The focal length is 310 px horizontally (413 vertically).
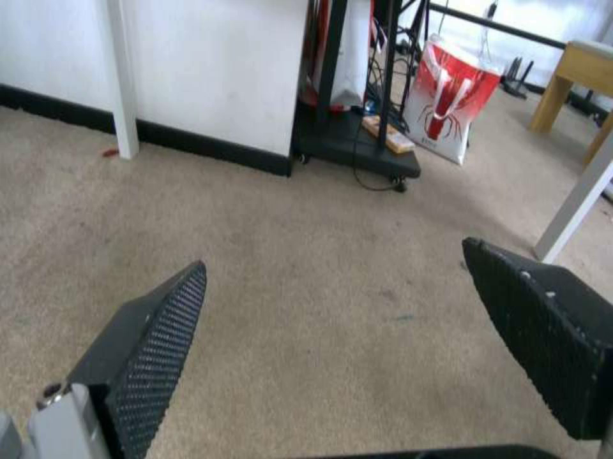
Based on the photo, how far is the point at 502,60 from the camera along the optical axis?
2648 millimetres

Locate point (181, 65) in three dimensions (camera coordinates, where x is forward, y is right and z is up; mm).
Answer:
(798, -325, 330)

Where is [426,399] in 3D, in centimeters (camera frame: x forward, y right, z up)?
(54.1, 20.9, -21.5)

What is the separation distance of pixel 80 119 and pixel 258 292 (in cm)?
68.3

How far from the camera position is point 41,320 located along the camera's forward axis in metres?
0.491

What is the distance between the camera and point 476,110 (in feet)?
3.836

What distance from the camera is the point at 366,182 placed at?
100.4cm

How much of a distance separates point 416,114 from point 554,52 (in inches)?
87.82

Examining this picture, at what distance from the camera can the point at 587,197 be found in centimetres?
80.8

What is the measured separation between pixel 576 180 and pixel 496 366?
1313 millimetres

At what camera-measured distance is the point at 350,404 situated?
0.506 metres

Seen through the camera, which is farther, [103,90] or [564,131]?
[564,131]

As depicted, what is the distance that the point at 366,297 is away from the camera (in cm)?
67.3

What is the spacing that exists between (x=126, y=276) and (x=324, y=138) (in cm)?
62.4

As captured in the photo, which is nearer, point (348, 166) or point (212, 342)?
point (212, 342)

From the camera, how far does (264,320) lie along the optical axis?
58.0 cm

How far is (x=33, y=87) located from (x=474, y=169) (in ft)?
4.958

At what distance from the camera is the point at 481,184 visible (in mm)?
1199

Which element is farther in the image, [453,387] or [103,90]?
[103,90]

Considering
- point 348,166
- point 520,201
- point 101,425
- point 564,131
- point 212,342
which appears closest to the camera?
point 101,425

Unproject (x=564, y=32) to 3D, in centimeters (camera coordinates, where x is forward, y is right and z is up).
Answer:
(255.3, 213.5, 126.9)

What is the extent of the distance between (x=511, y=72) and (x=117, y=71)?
3040mm

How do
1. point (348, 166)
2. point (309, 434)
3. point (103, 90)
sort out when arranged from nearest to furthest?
1. point (309, 434)
2. point (103, 90)
3. point (348, 166)
